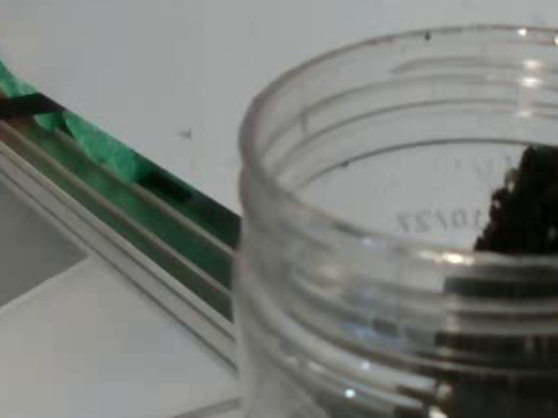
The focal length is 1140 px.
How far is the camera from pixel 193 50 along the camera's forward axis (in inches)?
22.38

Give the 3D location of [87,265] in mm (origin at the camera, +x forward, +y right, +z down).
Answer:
(974, -164, 48)

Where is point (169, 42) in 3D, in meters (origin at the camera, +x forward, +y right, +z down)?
(0.587, -0.056, -0.084)

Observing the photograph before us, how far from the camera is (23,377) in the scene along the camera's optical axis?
2.847ft

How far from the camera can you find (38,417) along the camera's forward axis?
2.707ft

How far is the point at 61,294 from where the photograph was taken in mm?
949

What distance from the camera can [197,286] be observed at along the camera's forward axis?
785mm

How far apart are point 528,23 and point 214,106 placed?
0.801 ft

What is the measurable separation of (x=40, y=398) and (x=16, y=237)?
23.5cm

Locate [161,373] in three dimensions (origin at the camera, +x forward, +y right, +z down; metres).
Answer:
(0.839, -0.087, 0.122)

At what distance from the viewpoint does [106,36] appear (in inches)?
25.83

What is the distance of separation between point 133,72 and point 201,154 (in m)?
0.068

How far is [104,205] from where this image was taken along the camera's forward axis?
921 mm

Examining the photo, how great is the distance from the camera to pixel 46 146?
103.0 centimetres

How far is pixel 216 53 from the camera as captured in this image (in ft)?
1.801
